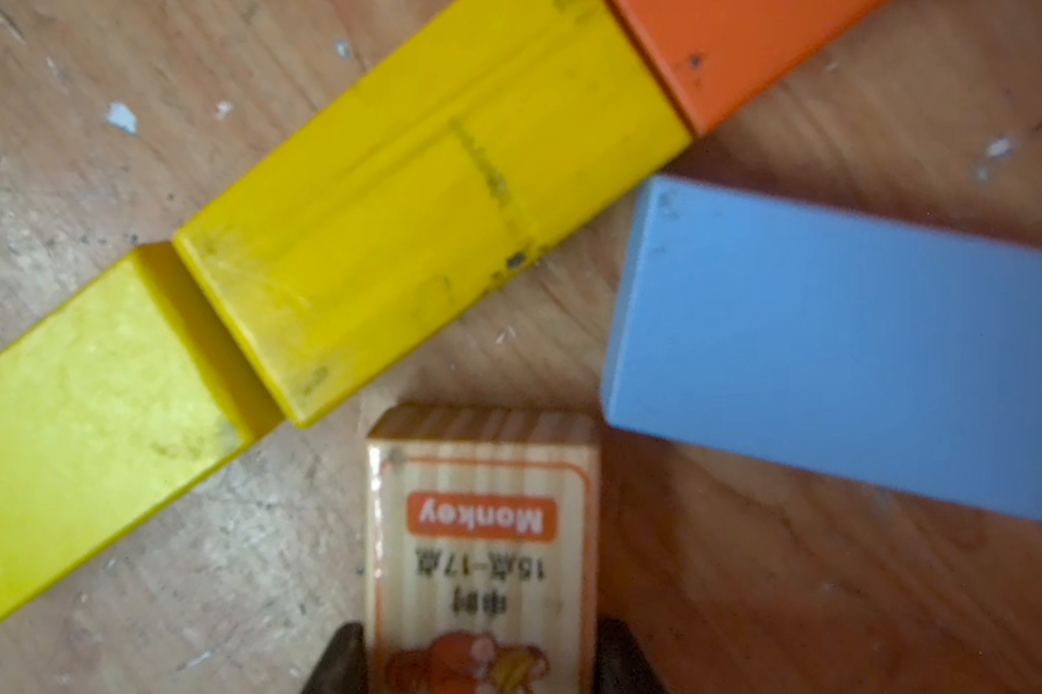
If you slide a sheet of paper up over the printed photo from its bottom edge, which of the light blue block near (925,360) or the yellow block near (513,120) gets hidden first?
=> the light blue block
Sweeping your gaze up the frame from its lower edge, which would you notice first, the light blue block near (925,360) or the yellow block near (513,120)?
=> the light blue block
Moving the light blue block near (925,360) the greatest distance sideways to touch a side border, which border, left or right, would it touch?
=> left
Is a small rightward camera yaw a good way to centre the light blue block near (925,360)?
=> yes
